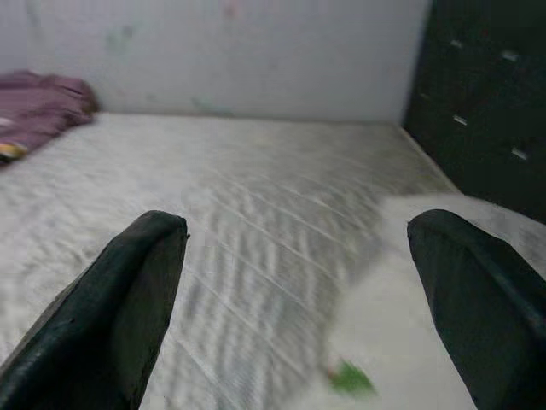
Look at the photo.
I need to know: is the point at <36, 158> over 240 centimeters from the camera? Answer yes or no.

no

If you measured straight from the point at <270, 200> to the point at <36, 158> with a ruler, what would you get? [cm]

Roughly 70.9 centimeters.

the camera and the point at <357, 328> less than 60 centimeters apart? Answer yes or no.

yes

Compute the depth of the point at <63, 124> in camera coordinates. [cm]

Maybe 118.2 centimeters.

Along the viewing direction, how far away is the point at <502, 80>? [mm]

About 772 millimeters.

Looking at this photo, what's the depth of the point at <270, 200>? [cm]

It's roughly 85.3 centimeters from the lens.

